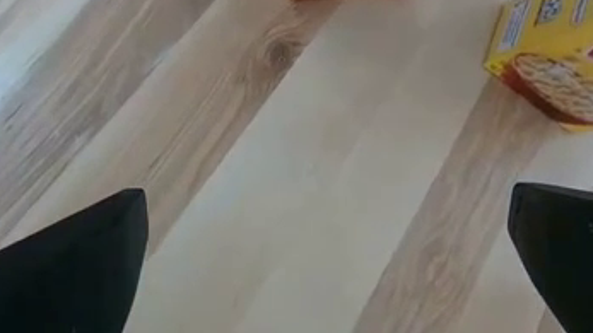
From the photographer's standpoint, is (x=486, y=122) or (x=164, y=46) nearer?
(x=164, y=46)

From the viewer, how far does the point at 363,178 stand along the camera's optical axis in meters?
0.254

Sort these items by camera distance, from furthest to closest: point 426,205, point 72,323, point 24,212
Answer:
point 426,205 > point 24,212 > point 72,323

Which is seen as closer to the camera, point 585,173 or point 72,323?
point 72,323

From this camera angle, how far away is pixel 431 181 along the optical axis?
26.9 centimetres

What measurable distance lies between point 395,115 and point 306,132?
0.048m

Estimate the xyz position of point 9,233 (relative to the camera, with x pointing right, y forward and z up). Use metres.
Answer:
(-0.102, 0.195, -0.024)

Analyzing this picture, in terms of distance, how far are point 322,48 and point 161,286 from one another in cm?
12.3

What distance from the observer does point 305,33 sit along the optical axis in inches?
9.69

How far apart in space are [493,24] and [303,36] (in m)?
0.111

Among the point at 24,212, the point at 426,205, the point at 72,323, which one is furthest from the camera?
the point at 426,205

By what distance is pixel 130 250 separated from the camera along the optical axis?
9.9 centimetres

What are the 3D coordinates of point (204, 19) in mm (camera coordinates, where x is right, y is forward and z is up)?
(-39, 228, 62)

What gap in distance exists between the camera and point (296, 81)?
0.243m

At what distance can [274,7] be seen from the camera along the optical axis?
24.1cm

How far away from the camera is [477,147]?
28.1cm

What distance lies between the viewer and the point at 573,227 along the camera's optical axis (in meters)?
0.089

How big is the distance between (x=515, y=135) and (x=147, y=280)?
0.196 m

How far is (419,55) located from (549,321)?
5.85 inches

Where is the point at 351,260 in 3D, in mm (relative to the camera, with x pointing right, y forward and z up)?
(24, 247, -40)

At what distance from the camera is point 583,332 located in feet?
0.296

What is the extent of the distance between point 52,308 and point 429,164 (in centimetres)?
21.9

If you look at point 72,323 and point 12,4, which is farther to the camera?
point 12,4
